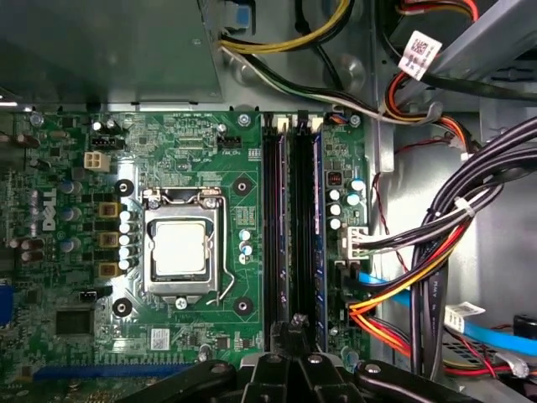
| the white tag at (422, 48) depth estimate | 14.5 centimetres |
| width of the white tag at (422, 48) | 1.4 centimetres |
